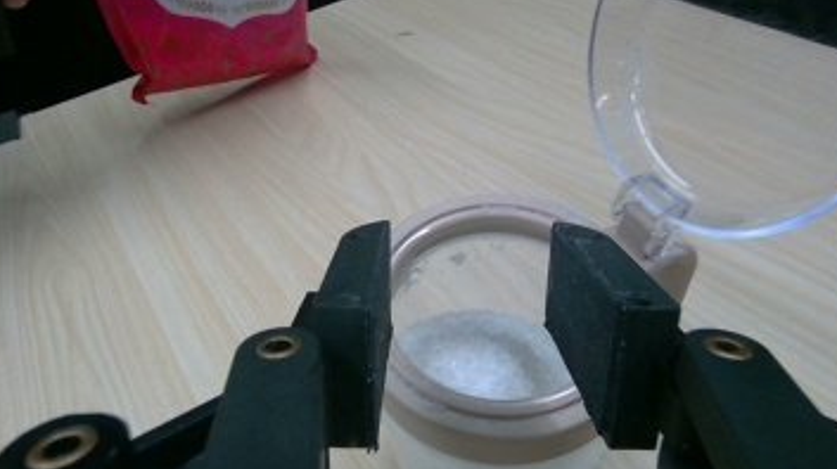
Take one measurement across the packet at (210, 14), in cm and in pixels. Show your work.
True size: about 13.2 cm
Edge pixels: (110, 26), (306, 4)
Apparent size = sqrt((306 - 110)^2 + (26 - 4)^2) = 197 px
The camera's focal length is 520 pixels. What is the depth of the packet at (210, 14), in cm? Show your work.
Depth = focal length * true size / apparent size = 520 * 13.2 / 197 = 34.8 cm
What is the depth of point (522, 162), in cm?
32.2
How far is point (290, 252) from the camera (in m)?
0.29
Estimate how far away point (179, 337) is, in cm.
25.1
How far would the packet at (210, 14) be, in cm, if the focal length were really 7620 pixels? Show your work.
Depth = focal length * true size / apparent size = 7620 * 13.2 / 197 = 510.6 cm
